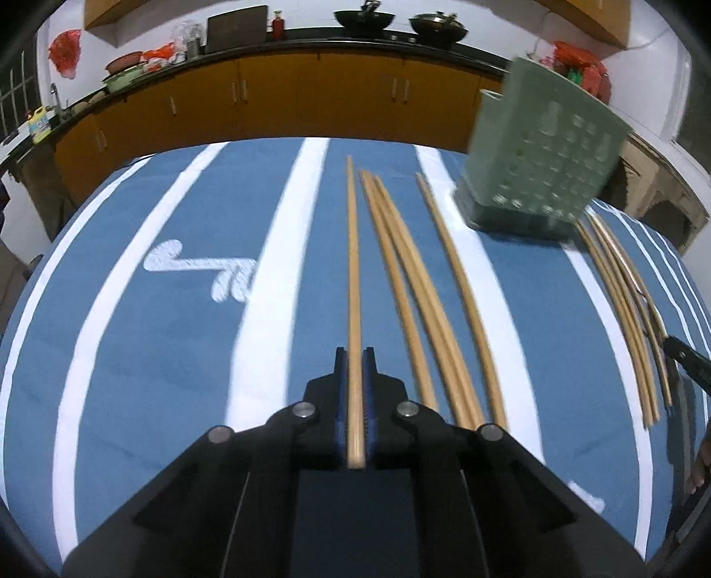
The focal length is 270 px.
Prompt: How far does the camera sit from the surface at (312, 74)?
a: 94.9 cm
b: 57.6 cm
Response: a: 94.9 cm

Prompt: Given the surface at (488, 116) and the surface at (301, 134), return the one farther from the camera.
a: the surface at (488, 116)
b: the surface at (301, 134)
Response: b: the surface at (301, 134)

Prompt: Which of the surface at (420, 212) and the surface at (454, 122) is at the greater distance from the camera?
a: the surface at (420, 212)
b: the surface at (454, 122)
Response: b: the surface at (454, 122)

